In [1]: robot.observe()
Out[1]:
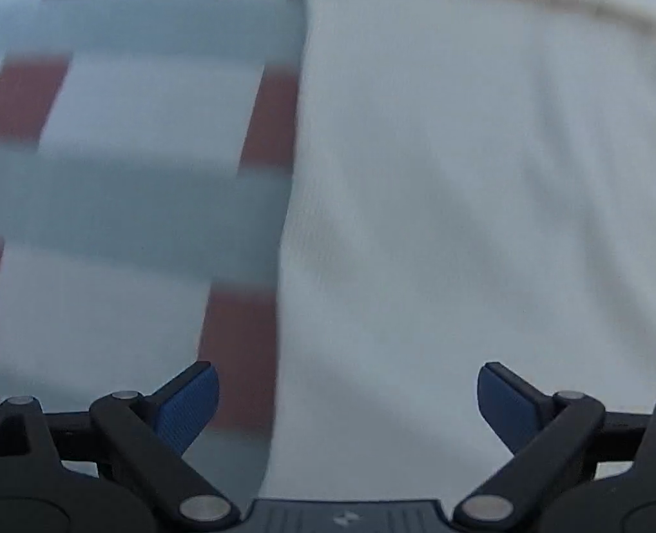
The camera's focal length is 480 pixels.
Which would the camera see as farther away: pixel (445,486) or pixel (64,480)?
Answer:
Pixel (445,486).
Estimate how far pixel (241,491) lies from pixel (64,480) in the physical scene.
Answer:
15 centimetres.
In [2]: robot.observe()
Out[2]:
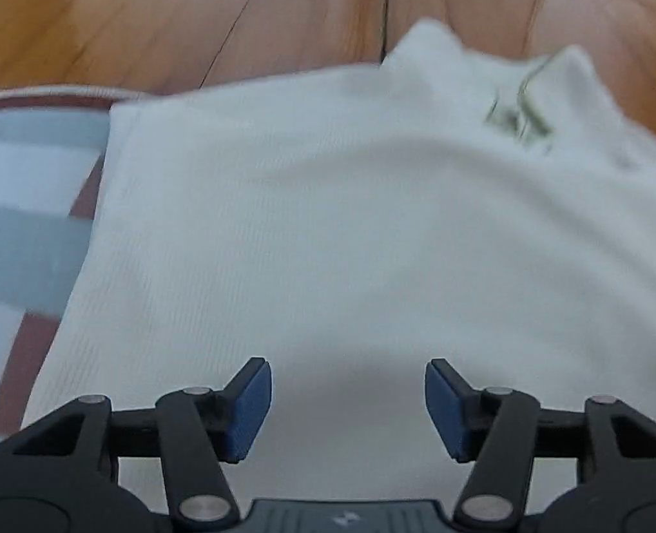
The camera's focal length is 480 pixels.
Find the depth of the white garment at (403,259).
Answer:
25 centimetres.
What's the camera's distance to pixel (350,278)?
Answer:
24 centimetres.
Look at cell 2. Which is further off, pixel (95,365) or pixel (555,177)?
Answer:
Pixel (555,177).
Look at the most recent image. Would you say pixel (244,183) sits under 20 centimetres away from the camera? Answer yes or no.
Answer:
No.
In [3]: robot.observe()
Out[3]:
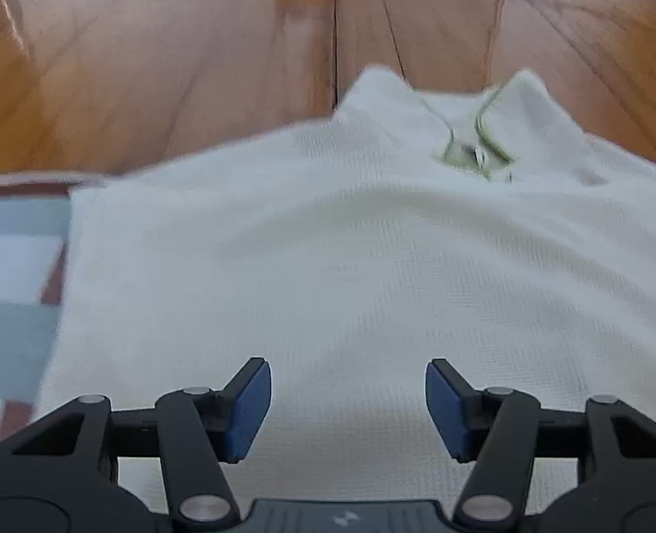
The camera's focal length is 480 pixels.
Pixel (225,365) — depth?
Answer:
22 centimetres.
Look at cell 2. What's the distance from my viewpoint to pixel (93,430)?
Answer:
8 centimetres.
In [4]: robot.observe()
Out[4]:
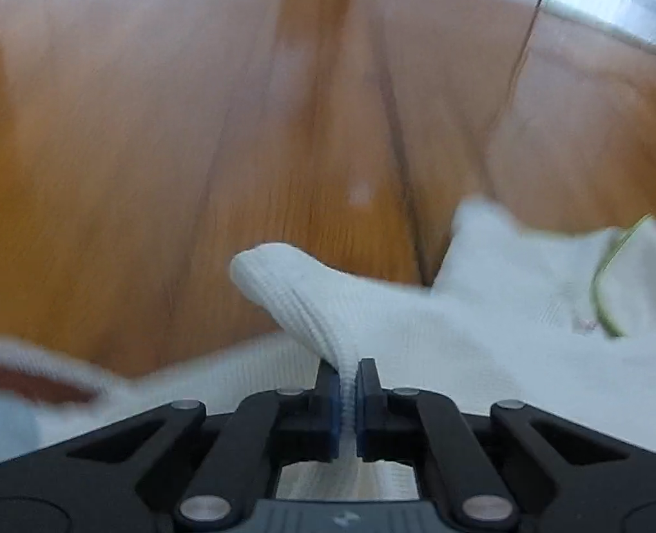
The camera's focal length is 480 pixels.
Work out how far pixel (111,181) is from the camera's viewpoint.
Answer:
31 centimetres.
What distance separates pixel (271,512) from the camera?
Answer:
6 centimetres.
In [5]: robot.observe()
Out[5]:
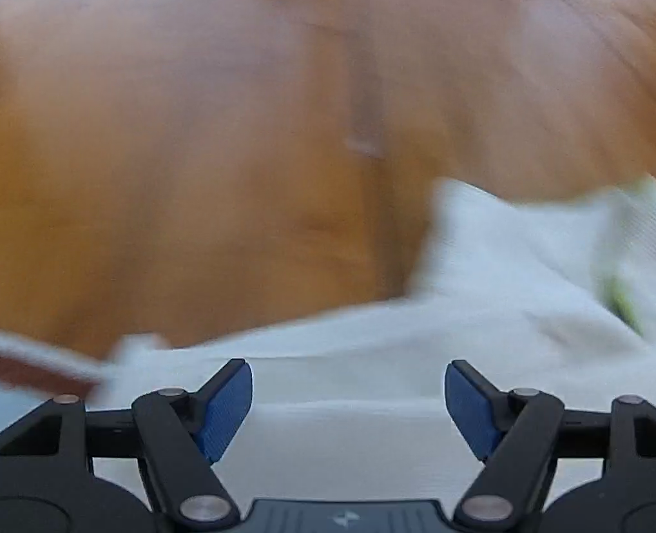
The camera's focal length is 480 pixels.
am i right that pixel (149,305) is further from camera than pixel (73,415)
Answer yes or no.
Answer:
Yes.
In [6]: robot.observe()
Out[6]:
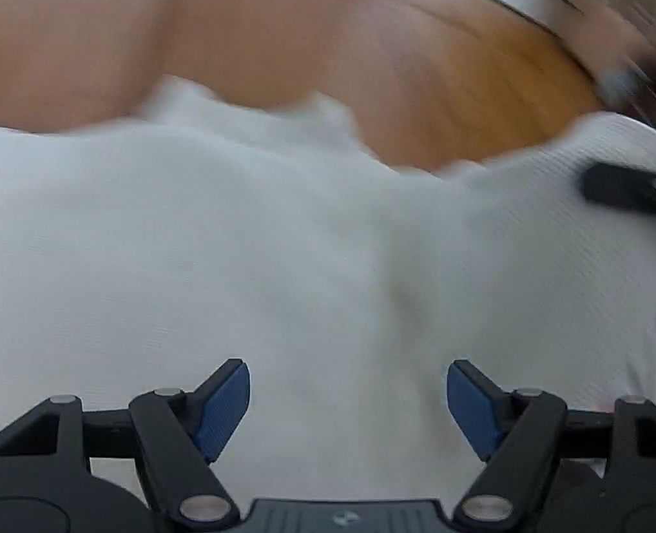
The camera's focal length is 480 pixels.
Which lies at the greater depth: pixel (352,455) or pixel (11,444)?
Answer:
Pixel (352,455).
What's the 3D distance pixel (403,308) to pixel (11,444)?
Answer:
33 centimetres.
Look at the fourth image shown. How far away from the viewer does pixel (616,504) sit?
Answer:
6 centimetres.
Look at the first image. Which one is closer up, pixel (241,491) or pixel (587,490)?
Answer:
Pixel (587,490).
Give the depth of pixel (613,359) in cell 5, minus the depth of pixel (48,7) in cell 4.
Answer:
-33 centimetres.
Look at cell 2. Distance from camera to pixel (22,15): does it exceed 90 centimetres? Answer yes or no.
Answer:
No.
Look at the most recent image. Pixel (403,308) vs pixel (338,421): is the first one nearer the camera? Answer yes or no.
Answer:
No.
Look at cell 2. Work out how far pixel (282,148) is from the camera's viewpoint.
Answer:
29 centimetres.
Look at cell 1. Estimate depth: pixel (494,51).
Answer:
24 centimetres.
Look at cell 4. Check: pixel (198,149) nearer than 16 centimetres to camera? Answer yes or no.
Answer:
No.
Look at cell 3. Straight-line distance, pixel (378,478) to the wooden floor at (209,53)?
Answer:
46 centimetres.
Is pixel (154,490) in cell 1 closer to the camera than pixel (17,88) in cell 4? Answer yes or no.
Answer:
Yes.
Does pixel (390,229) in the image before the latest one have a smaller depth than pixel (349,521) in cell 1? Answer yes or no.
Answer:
No.
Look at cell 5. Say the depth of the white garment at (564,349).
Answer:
22 centimetres.
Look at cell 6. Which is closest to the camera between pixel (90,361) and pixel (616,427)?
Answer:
Pixel (616,427).
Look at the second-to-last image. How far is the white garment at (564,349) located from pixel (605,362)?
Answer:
3 centimetres.
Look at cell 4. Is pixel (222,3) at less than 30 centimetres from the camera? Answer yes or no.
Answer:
No.
